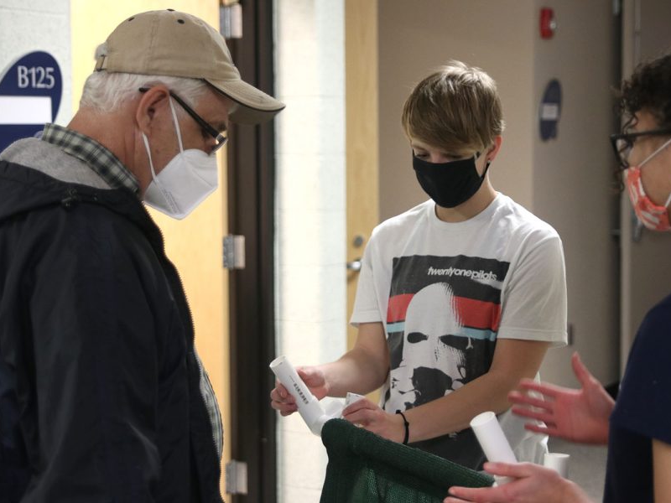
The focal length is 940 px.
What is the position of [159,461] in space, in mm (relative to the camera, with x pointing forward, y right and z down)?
(1281, -238, 285)

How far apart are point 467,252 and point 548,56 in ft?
10.5

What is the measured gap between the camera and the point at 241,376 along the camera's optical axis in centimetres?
351

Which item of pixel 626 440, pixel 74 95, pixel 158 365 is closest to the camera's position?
pixel 626 440

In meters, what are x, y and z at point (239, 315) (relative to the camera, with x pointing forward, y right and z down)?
(3.51, -0.36, 0.24)

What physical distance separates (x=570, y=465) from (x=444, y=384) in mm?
2895

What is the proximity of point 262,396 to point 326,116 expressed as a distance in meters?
1.06

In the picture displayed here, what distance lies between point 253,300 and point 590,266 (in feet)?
8.19

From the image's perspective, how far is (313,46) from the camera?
134 inches

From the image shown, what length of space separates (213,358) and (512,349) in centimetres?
188

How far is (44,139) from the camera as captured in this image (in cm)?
135

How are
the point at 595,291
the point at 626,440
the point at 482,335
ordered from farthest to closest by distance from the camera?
the point at 595,291 → the point at 482,335 → the point at 626,440

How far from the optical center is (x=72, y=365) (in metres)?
1.19

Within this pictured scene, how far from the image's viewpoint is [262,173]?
345cm

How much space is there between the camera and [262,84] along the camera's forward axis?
3.41 m

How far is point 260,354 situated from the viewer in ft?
11.5

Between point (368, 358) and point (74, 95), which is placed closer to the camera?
point (368, 358)

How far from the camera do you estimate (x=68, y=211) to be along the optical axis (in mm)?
1247

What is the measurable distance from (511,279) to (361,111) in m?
1.99

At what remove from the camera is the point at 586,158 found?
528cm

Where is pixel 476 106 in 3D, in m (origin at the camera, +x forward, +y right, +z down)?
(1.85, 0.28, -0.29)

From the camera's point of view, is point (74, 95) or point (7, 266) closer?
point (7, 266)

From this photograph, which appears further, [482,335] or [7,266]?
[482,335]
